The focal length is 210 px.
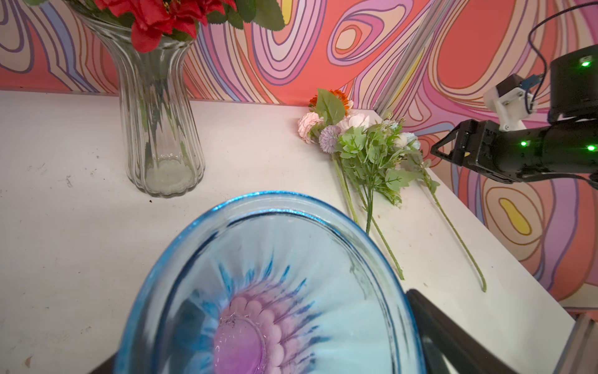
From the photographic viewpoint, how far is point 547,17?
44.5 cm

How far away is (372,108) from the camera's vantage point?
0.82m

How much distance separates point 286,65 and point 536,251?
75.5 centimetres

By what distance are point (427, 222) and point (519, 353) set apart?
23.2cm

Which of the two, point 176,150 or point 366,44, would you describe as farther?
point 366,44

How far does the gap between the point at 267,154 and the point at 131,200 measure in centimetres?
24.4

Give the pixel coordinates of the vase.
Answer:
(275,259)

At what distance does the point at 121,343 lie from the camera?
0.06 meters

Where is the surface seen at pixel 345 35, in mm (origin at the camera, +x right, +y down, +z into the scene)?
(128, -388, 585)

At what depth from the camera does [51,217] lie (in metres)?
0.26

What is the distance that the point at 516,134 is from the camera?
0.974 ft

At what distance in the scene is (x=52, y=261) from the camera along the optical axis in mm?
230

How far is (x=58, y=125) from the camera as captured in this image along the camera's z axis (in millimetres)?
337

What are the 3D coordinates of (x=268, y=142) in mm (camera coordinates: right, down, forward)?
(-73, -89, 478)

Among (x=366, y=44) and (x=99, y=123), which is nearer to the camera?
(x=99, y=123)

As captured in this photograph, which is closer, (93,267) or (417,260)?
(93,267)

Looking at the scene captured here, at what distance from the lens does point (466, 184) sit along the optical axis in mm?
612

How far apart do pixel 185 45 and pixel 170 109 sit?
0.07 metres
